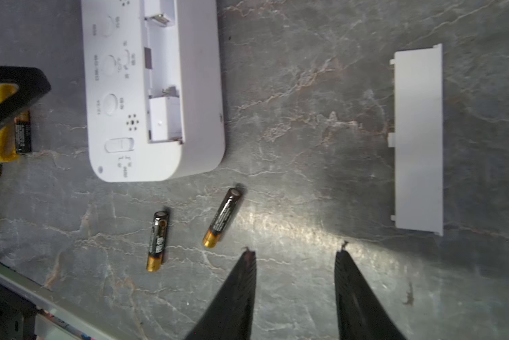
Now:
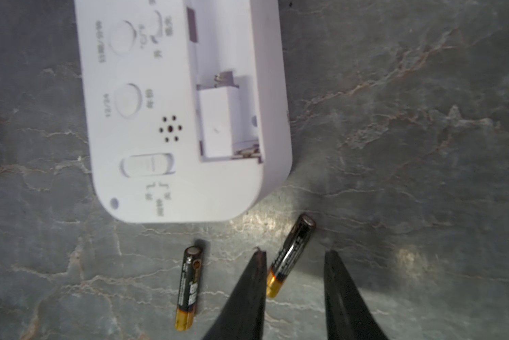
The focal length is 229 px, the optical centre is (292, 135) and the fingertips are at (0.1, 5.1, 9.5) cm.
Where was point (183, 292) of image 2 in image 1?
[152, 243]
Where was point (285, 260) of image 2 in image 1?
[218, 220]
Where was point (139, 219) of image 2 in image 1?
[114, 179]
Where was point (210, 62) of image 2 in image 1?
[161, 81]
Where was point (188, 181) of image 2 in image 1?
[141, 155]
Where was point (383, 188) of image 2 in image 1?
[286, 170]
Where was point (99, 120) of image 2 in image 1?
[94, 116]
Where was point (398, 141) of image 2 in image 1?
[296, 136]
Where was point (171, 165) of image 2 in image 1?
[132, 145]
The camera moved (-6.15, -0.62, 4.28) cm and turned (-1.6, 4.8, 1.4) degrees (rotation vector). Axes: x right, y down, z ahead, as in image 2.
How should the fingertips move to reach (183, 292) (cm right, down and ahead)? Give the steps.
Match in image 1: (152, 243)
Lens distortion: small
With the camera's turn undone = (152, 243) rotated by (1.6, -4.8, -1.4) degrees = (129, 245)
Disparity in x = 129 - 183 = -54 px
Pixels from centre = 129 - 292 = -163 px
Depth = (focal length · move right - pixels from centre · move ahead) / disparity = (229 · (-6.15) - (-163) · 4.28) / (-54) = (-1408.35 - (-697.64)) / (-54) = -710.71 / (-54) = 13.2 cm
Right of the camera ≈ -6.3 cm
Down from the camera ≈ 8.4 cm
From the fingertips = (right, down, depth) - fingertips = (-6.3, 8.4, 13.2) - (0.1, 5.1, 9.5) = (-6.4, 3.3, 3.7) cm
Is that point where the fingertips would close? no
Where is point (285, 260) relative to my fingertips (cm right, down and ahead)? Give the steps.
Match in image 1: (218, 220)
Lens distortion: small
With the camera's turn undone = (218, 220) rotated by (1.6, -4.8, -1.4) degrees = (199, 217)
Disparity in x = 199 - 285 = -86 px
Pixels from centre = 199 - 292 = -93 px
Depth = (focal length · move right - pixels from centre · move ahead) / disparity = (229 · (-6.15) - (-93) · 4.28) / (-86) = (-1408.35 - (-398.04)) / (-86) = -1010.31 / (-86) = 11.7 cm
Right of the camera ≈ -0.4 cm
Down from the camera ≈ 6.0 cm
From the fingertips = (right, down, depth) - fingertips = (-0.4, 6.0, 11.7) - (0.1, 5.1, 9.5) = (-0.5, 0.9, 2.2) cm
Is that point where the fingertips would close? no
